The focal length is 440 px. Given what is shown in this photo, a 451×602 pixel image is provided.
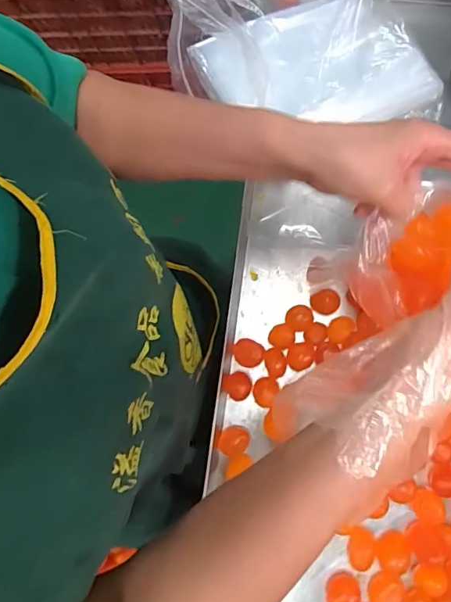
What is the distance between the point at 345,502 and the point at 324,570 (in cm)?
26.2

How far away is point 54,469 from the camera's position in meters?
0.23

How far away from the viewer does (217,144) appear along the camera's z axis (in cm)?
30.3

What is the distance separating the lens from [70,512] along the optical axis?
0.23 m

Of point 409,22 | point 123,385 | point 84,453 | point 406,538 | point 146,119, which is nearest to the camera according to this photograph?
point 84,453

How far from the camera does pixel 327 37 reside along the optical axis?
488 millimetres

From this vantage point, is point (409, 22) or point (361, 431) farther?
point (409, 22)

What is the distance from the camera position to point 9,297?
22.8 centimetres

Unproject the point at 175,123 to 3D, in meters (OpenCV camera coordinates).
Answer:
(-0.033, -0.130, 0.306)

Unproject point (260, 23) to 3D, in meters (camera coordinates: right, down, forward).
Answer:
(0.044, -0.328, 0.475)

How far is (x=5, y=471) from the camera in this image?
0.21 meters

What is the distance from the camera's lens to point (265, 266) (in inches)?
20.23

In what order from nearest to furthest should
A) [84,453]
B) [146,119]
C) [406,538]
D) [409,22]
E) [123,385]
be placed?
[84,453] → [123,385] → [146,119] → [406,538] → [409,22]

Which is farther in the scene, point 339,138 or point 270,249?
point 270,249

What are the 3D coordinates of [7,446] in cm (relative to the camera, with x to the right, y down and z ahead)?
(-9.0, 5.8, 20.9)

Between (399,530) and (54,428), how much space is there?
0.39 metres

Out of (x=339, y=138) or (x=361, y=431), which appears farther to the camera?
(x=339, y=138)

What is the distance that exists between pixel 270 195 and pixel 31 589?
0.42 meters

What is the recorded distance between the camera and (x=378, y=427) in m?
0.24

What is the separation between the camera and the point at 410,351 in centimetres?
24.6

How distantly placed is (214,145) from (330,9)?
13.59 inches

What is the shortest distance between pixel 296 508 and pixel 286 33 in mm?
496

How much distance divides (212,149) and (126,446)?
197 millimetres
